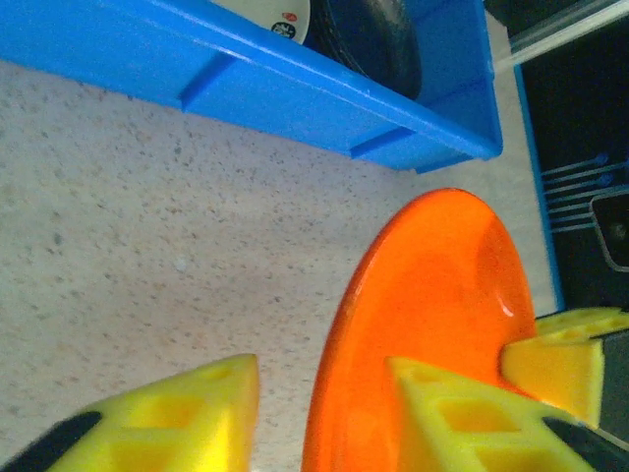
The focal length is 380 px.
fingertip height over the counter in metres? I'd estimate 0.148 metres.
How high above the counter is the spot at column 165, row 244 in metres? Its height is 0.000 metres.
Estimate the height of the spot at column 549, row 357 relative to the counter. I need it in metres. Its height is 0.160 metres.
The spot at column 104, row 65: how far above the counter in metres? It's 0.030 metres up.
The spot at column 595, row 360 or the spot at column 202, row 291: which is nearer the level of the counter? It's the spot at column 202, row 291.
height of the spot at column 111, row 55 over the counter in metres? Its height is 0.043 metres.
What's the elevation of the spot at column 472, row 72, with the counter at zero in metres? Its height is 0.086 metres.
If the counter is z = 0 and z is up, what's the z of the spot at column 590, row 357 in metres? It's 0.175 metres up.
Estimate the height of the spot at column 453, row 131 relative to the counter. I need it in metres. It's 0.098 metres up.
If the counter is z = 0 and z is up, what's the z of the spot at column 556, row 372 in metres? It's 0.162 metres up.
